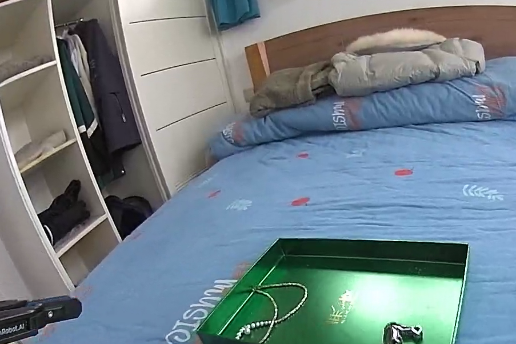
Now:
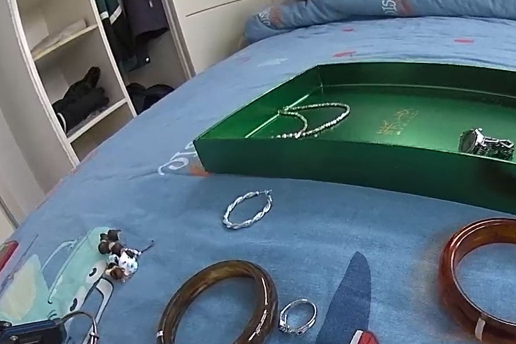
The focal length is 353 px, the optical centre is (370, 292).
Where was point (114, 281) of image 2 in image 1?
out of view
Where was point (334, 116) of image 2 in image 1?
[296, 300]
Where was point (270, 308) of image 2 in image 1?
out of view
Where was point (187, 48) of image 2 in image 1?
[159, 164]
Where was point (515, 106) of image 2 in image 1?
[433, 274]
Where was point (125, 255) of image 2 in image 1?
out of view
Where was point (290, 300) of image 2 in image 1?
out of view
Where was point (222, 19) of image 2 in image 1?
[188, 132]
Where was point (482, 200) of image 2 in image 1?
out of view
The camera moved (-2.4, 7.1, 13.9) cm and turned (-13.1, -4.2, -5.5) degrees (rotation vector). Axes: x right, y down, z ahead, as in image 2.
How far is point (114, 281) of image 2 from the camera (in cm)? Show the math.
Match in image 1: out of view, so can't triangulate
Depth ~ 22.8 cm
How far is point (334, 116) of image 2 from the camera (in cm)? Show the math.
Match in image 1: (296, 300)
Lens distortion: too large to triangulate
Depth ~ 32.2 cm
